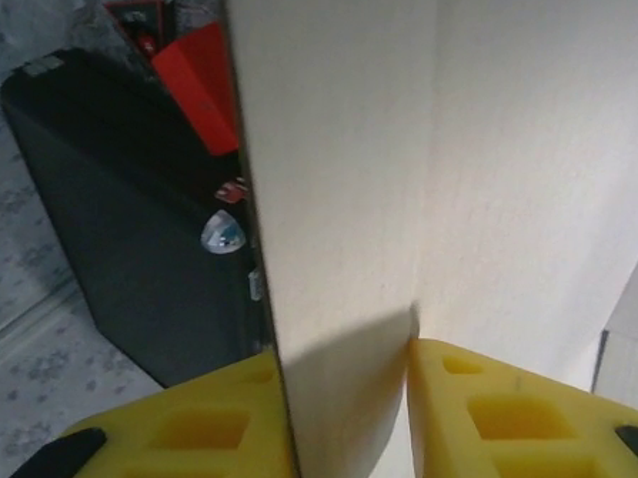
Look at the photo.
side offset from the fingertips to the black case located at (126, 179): 4.8 inches to the left.
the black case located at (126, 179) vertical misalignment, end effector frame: 2.5 inches down.
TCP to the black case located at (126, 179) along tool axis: 7.7 inches.
